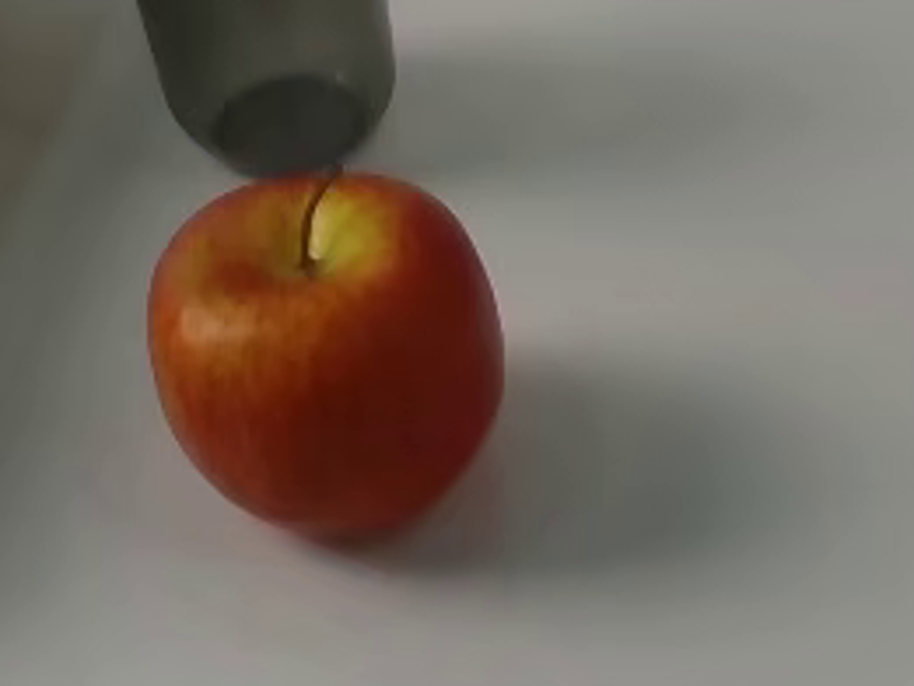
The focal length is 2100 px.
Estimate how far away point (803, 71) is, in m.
0.598
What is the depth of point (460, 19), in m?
0.623
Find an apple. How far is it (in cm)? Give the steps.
Location: (323, 316)
Endpoints: (285, 180), (373, 533)
Span in pixels = √((373 - 285)² + (533 - 180)²) = 364 px
Actual span ≈ 8.2 cm
Depth = focal length · actual span / span in pixels = 2100 · 8.2 / 364 = 47.3 cm
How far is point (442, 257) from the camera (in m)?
0.457
